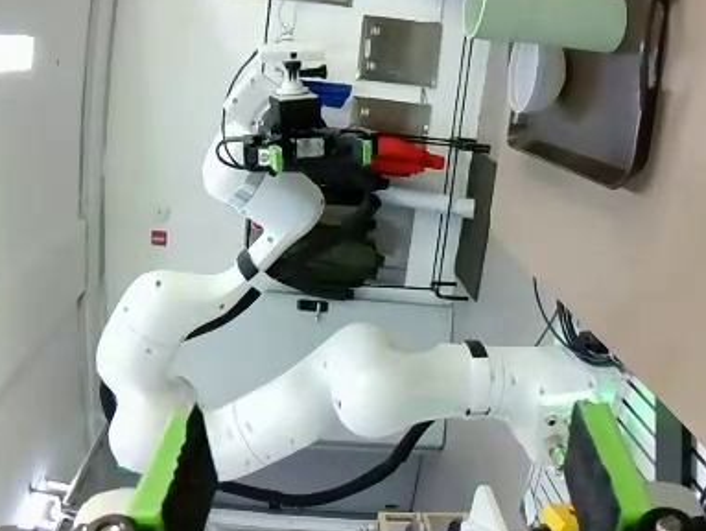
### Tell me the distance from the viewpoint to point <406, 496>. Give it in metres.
about 5.28 meters

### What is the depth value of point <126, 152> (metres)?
about 4.37 meters

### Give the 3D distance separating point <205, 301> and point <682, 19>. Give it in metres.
about 0.69 meters

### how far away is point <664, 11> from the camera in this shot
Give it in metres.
about 0.54 meters

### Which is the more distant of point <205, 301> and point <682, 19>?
point <205, 301>

